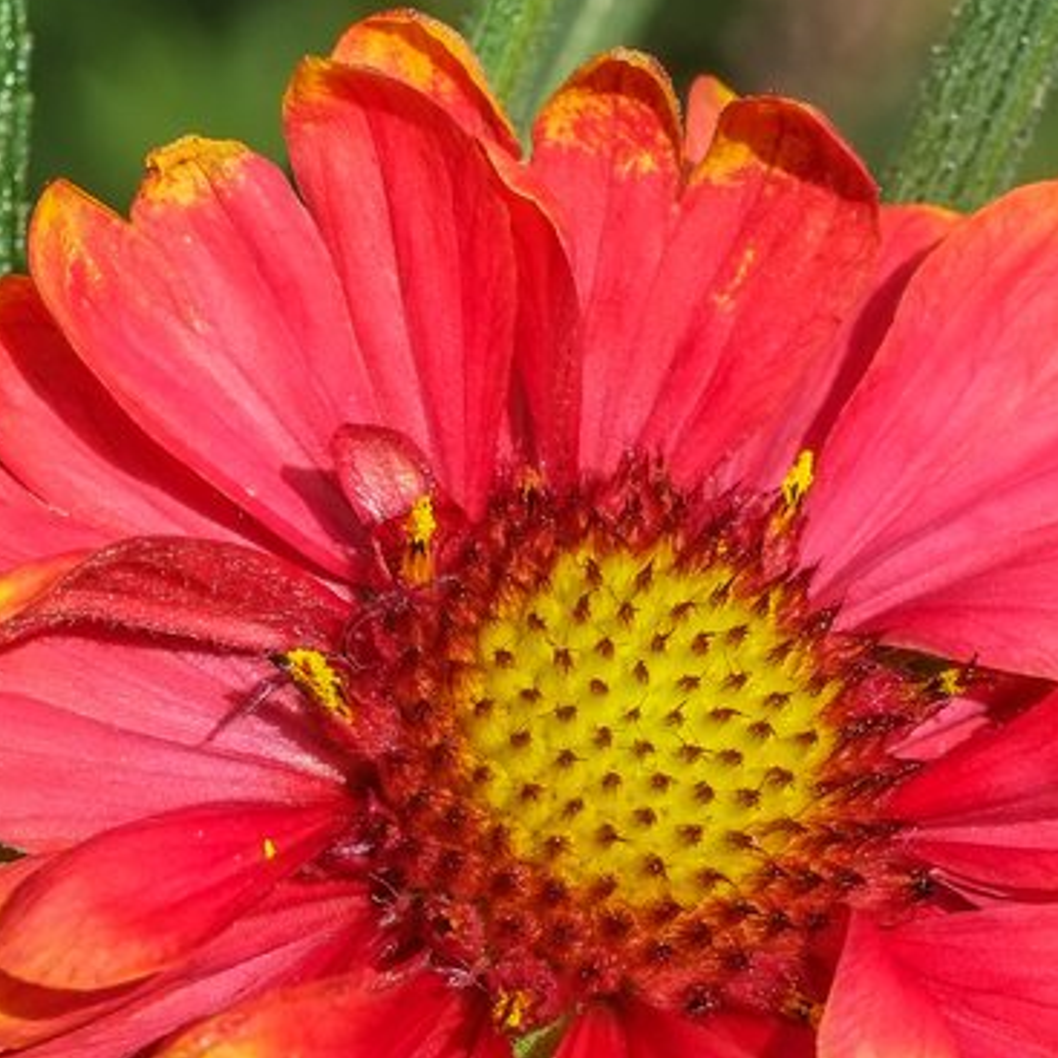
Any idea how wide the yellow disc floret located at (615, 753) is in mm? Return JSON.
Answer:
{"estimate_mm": 24}
